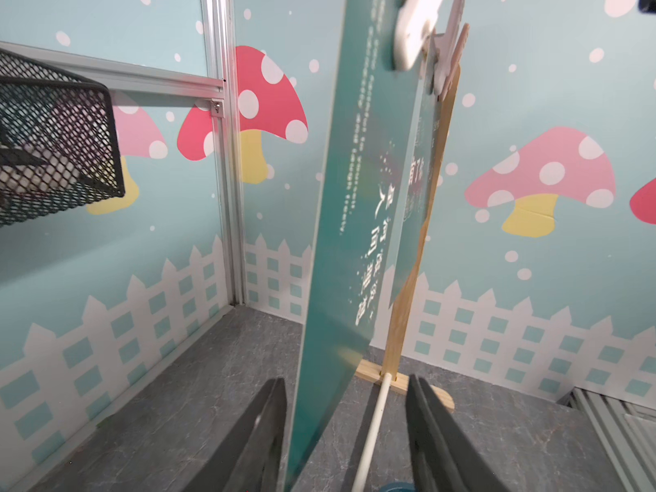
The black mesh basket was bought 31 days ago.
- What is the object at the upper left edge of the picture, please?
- A black mesh basket.
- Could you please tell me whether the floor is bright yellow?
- No, it's grey.
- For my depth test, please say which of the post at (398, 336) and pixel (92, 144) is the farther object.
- The post at (398, 336)
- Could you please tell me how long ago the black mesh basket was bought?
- 31 days ago.
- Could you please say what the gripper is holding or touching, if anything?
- It doesn't appear to be holding anything.
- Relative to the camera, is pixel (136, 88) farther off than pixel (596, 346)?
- No
